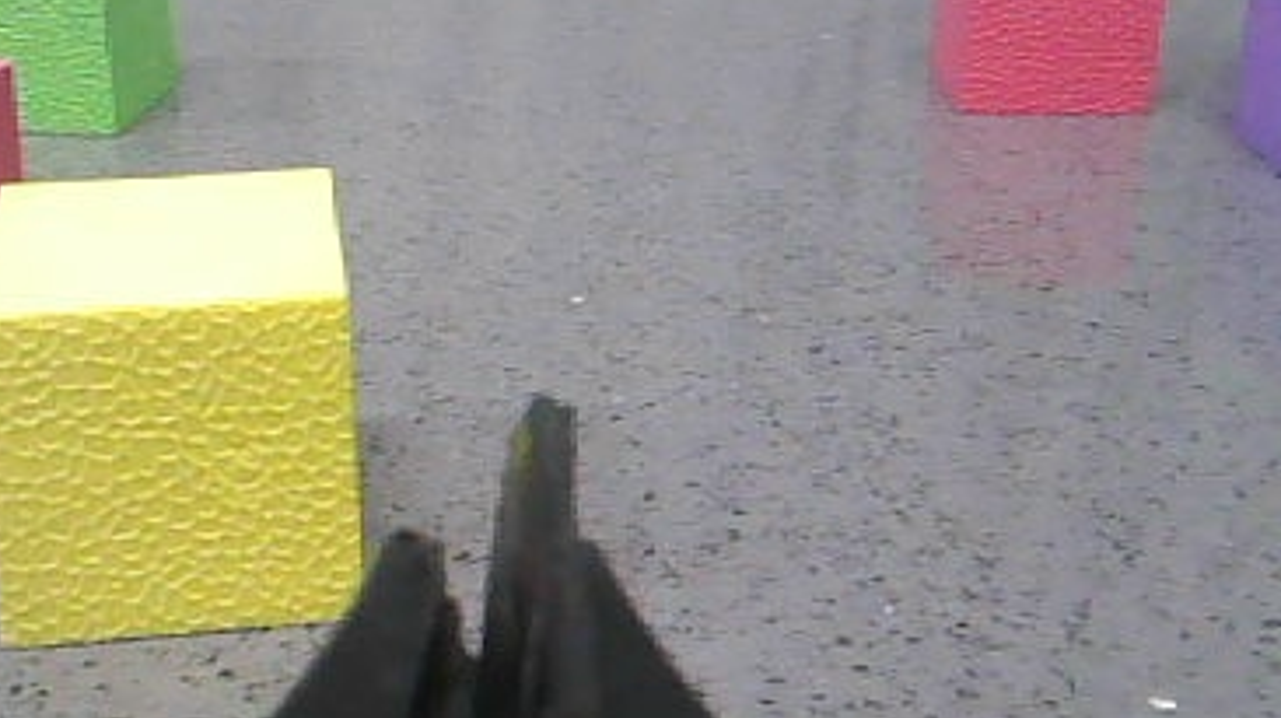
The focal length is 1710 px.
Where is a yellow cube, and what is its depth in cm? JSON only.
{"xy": [159, 362], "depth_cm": 26.7}
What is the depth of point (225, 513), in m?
0.278
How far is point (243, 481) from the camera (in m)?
0.277
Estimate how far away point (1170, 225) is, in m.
0.460
